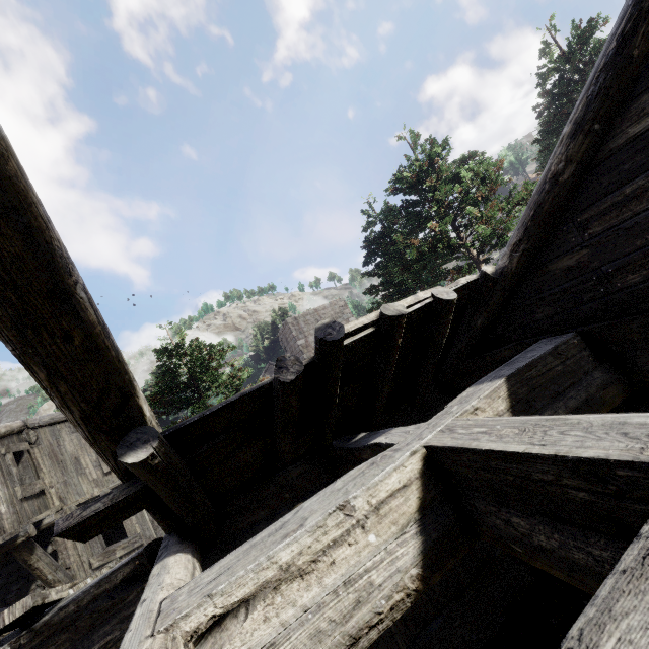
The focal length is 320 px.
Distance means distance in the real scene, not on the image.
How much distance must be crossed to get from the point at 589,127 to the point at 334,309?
2626 centimetres

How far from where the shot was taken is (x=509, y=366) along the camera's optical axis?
335cm

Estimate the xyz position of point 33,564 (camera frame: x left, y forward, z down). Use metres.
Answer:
(7.27, 8.12, 6.00)

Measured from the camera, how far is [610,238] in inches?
127

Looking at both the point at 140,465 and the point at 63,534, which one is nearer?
the point at 140,465

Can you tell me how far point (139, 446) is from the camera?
2254 millimetres

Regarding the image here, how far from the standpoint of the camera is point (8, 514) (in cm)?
793

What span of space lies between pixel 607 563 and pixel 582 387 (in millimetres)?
2221

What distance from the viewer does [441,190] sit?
955 centimetres

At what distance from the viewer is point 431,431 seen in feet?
8.52

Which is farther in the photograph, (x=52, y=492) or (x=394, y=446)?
(x=52, y=492)

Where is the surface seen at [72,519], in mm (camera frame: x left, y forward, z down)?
(1947, 2508, 1509)

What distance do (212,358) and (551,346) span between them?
13.7 meters

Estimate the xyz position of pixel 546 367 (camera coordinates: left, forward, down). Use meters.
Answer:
(-2.18, 3.19, 0.42)

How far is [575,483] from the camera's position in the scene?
4.90ft

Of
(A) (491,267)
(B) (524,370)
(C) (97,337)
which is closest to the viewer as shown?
(C) (97,337)

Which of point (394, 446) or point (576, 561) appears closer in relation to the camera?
point (576, 561)

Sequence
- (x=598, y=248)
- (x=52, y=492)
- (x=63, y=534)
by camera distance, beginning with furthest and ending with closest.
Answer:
1. (x=52, y=492)
2. (x=598, y=248)
3. (x=63, y=534)

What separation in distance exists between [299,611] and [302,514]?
1.67ft

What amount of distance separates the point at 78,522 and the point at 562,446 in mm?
3305

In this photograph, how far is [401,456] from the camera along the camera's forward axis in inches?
94.7

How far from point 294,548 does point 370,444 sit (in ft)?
4.78

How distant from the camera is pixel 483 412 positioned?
2789 millimetres
